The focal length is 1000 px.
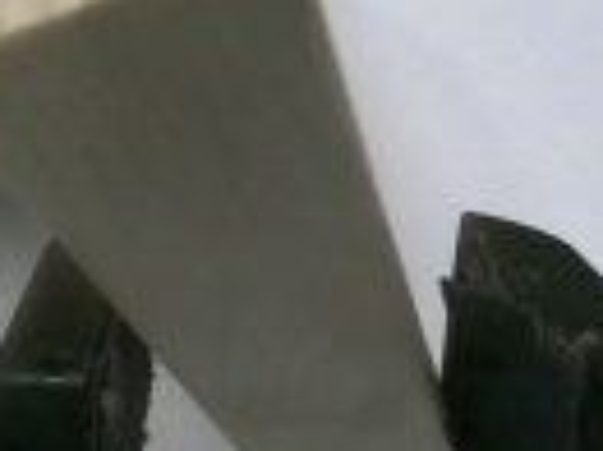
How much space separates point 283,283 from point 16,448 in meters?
0.023

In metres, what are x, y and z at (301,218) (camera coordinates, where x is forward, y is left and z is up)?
(0.068, 0.000, 0.000)

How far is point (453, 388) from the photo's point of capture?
99mm

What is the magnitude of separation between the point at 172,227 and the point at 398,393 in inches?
1.29

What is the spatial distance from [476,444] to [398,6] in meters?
0.265

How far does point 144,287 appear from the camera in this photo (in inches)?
2.78

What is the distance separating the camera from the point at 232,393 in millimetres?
85

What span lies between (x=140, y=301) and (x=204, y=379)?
0.013 m

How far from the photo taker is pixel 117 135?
2.29 inches

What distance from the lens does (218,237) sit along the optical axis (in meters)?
0.068

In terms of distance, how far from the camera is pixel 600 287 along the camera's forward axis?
8.7 centimetres

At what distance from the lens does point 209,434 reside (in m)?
0.234

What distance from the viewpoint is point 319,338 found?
0.080m

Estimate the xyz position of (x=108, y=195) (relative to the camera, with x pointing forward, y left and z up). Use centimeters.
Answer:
(6.2, 1.2, 0.2)

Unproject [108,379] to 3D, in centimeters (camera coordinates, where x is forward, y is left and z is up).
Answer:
(7.5, 1.5, -1.2)

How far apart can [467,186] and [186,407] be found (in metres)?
0.110

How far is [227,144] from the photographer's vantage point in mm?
61

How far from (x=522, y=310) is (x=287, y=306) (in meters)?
0.021
